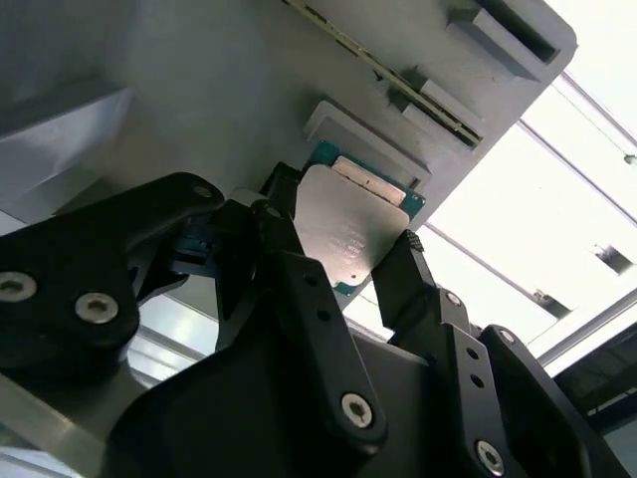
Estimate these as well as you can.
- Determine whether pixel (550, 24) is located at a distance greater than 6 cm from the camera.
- yes
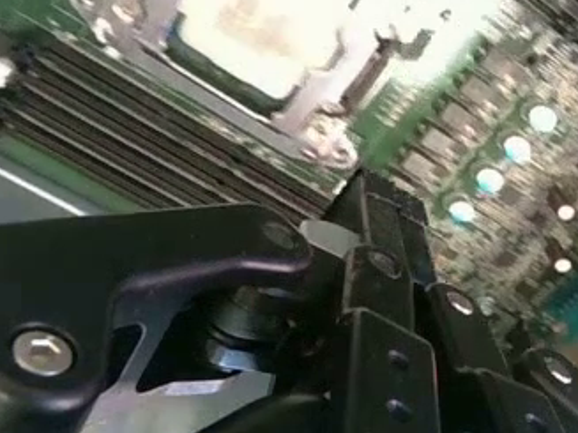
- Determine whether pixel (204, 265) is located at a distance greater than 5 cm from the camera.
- yes
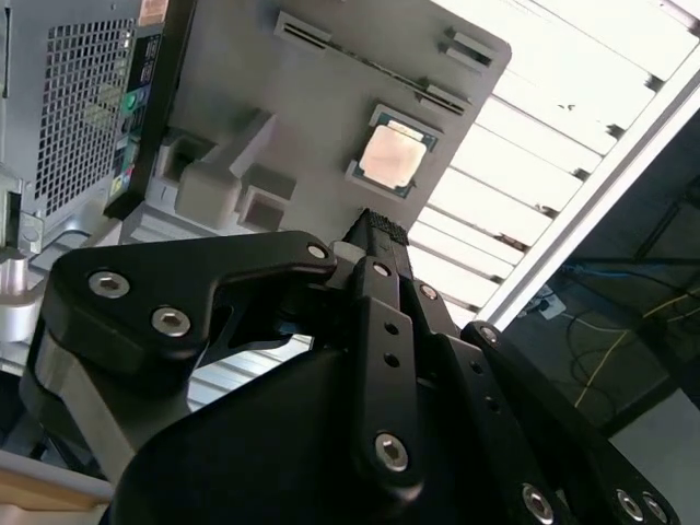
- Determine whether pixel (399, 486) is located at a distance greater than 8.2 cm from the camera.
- no
